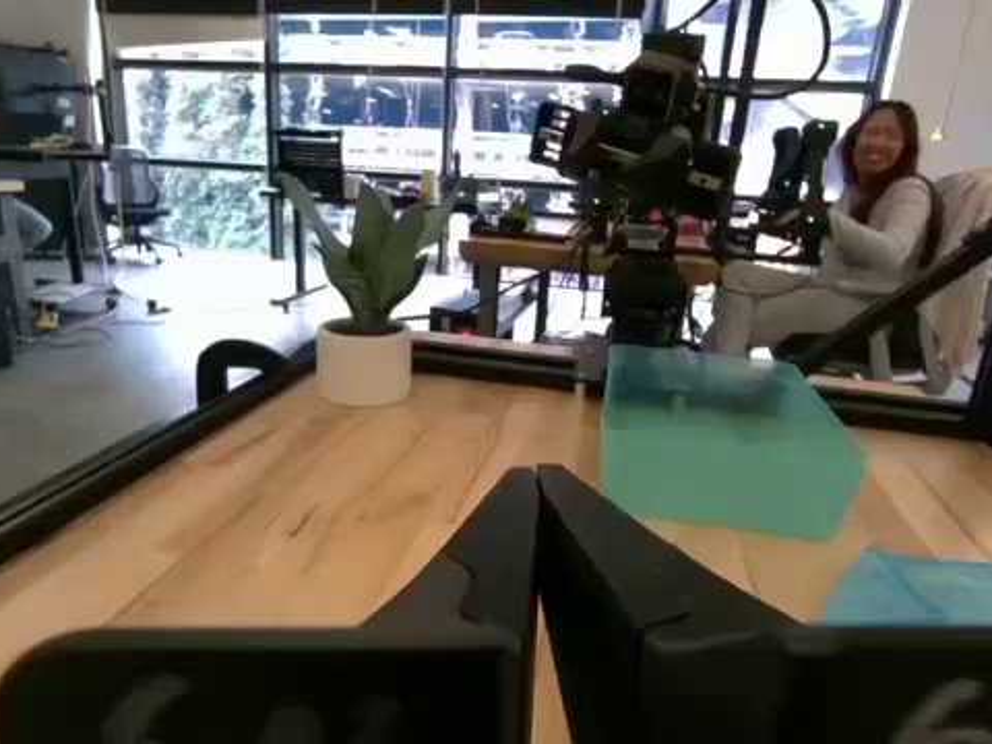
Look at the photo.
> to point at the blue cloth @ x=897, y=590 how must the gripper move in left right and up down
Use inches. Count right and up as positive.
+11, -9
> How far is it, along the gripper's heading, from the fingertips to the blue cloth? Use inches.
11
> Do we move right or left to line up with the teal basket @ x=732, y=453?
right
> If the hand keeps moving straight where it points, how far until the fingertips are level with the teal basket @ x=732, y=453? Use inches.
13
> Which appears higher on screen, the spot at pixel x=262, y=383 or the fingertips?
the spot at pixel x=262, y=383
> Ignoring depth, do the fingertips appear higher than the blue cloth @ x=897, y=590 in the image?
yes
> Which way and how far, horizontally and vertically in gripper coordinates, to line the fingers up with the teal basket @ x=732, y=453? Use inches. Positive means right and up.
+7, -6
